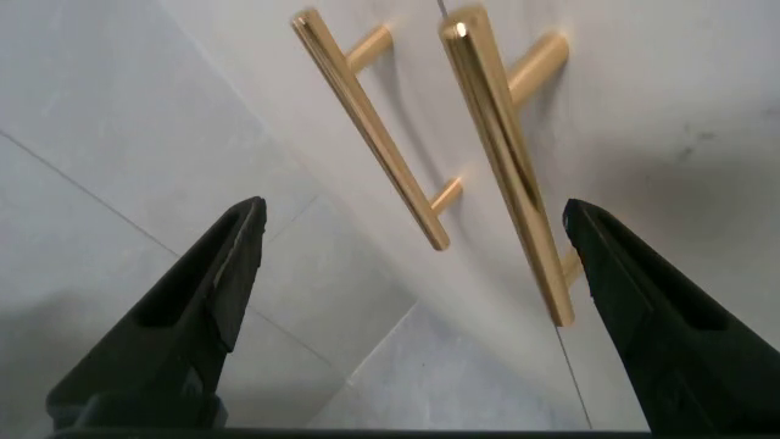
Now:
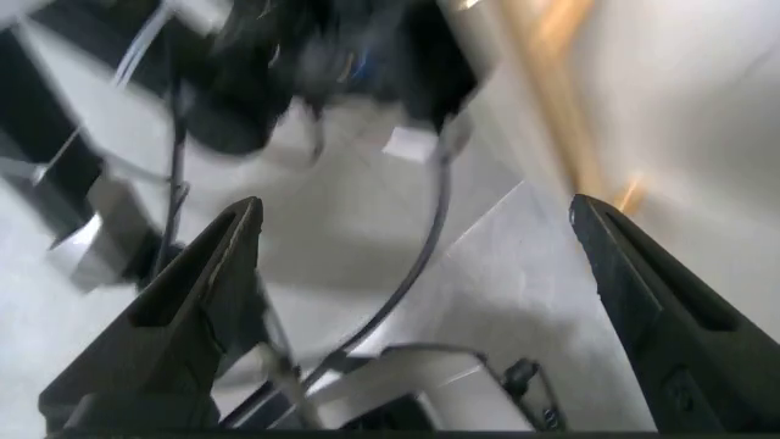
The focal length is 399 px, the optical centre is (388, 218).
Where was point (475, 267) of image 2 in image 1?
[379, 397]
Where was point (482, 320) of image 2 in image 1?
out of view
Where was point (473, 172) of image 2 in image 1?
[368, 298]
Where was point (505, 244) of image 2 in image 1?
[408, 368]
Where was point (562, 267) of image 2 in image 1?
[464, 395]
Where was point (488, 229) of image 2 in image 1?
[390, 352]
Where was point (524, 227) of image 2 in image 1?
[426, 349]
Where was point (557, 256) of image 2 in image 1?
[459, 382]
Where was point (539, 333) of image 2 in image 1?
out of view
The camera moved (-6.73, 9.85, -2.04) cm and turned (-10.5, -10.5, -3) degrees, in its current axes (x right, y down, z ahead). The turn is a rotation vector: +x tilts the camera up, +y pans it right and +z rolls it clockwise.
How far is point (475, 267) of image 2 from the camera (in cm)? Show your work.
Same point in image 1: (379, 397)
Lens distortion: small
With the camera's turn undone = (379, 397) rotated by (10.5, 10.5, 3) degrees = (444, 317)
Disparity in y = 317 - 267 = 50 px
Pixels from centre = 317 - 218 = 99 px
Depth = (focal length · move down - pixels from centre · move ahead) / disparity = (399 · 9.85 - 99 · (-2.04)) / 50 = (3930.15 - (-201.96)) / 50 = 4132.11 / 50 = 82.6 cm
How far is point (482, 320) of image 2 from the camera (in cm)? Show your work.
Same point in image 1: out of view, so can't triangulate
Estimated depth ≈ 75.7 cm
